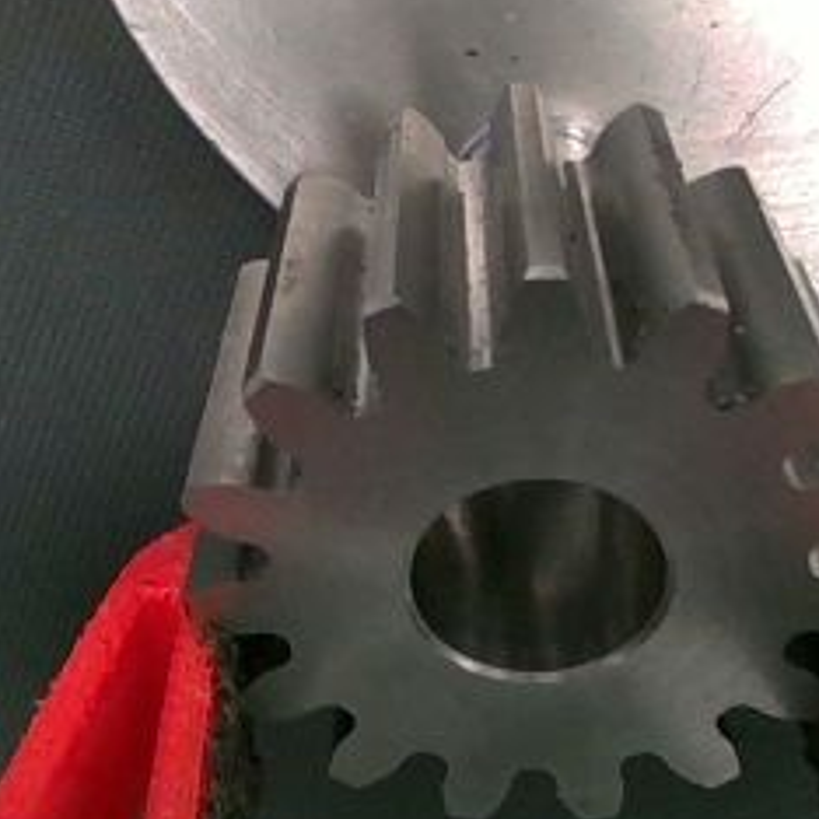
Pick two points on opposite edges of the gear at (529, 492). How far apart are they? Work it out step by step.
Real span ~ 4.0 cm
Endpoints: (375, 184), (663, 760)
Span in the image = sqrt((663 - 375)**2 + (760 - 184)**2) = 644 px
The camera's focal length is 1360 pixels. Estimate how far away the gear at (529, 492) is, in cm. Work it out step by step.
Distance = focal length * real span / span in the image = 1360 * 4.0 / 644 = 8.4 cm
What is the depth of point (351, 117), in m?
0.123
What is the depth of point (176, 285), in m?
0.135
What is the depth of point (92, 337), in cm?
13.9
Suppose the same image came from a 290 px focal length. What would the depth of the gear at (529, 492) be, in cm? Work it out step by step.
Distance = focal length * real span / span in the image = 290 * 4.0 / 644 = 1.8 cm
